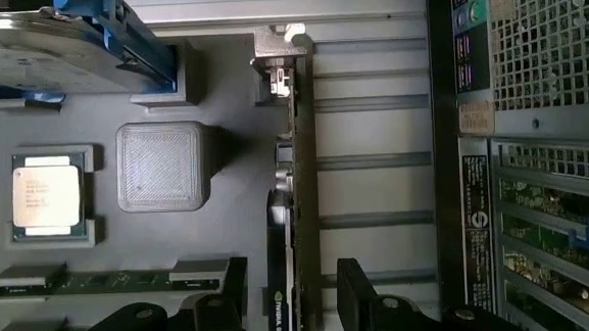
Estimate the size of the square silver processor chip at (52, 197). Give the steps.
Real size ≈ 4.3 cm
Endpoints: (12, 197), (80, 197)
Size in pixels = 80 − 12 = 68 px
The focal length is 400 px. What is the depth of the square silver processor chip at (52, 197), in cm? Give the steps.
Depth = focal length × real size ÷ size in pixels = 400 × 4.3 ÷ 68 = 25.3 cm
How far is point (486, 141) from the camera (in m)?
0.257
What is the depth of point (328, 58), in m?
0.278
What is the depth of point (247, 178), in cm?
26.8
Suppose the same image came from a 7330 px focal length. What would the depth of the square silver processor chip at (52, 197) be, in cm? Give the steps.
Depth = focal length × real size ÷ size in pixels = 7330 × 4.3 ÷ 68 = 463.5 cm
